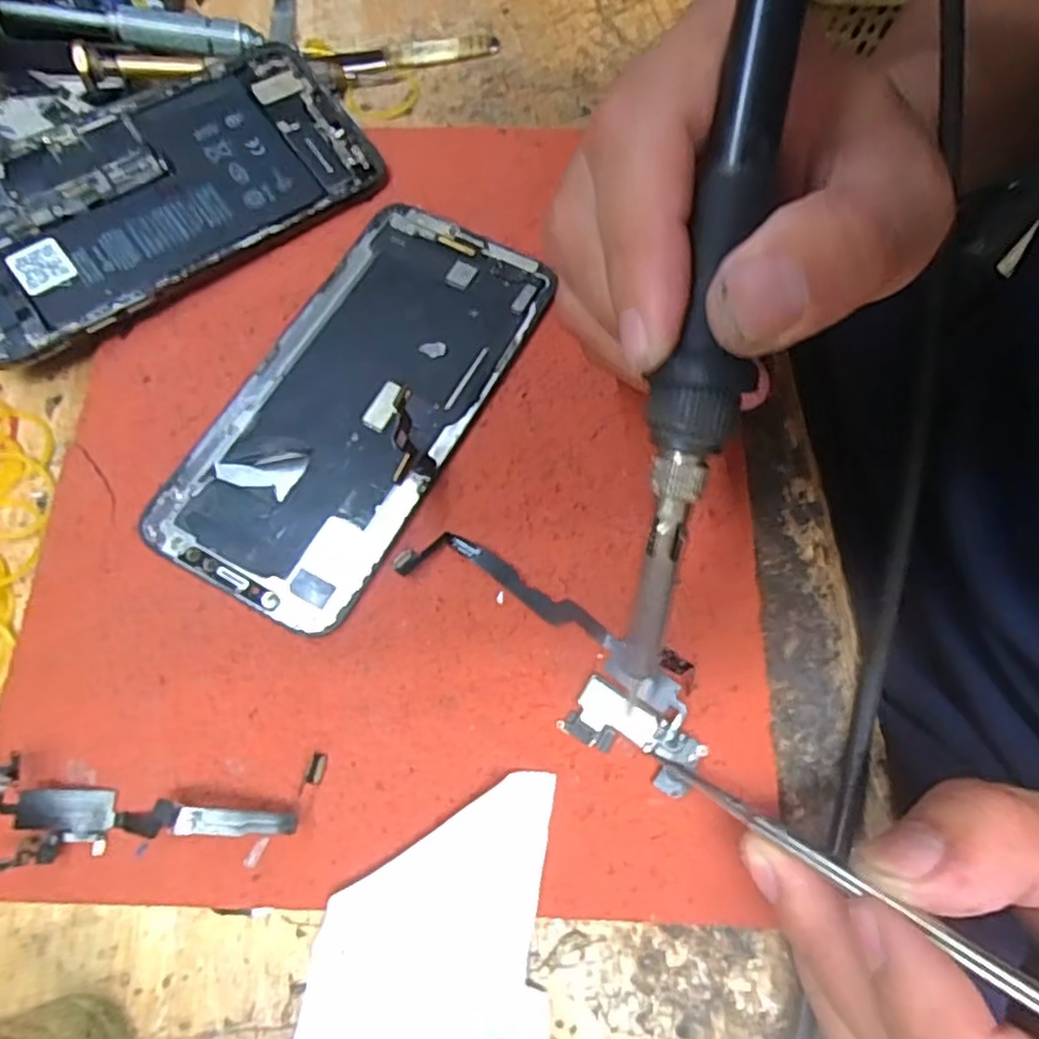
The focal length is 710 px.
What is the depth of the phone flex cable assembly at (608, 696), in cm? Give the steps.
Edge pixels: (394, 569), (676, 569)
Actual span ~ 7.6 cm
Span in the image = 676 - 394 = 282 px
Distance from the camera = focal length * actual span / span in the image = 710 * 7.6 / 282 = 19.1 cm
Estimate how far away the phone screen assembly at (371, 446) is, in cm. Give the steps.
Edge pixels: (474, 232), (230, 596)
Actual span ~ 13.4 cm
Span in the image = sqrt((474 - 230)**2 + (596 - 232)**2) = 438 px
Distance from the camera = focal length * actual span / span in the image = 710 * 13.4 / 438 = 21.7 cm
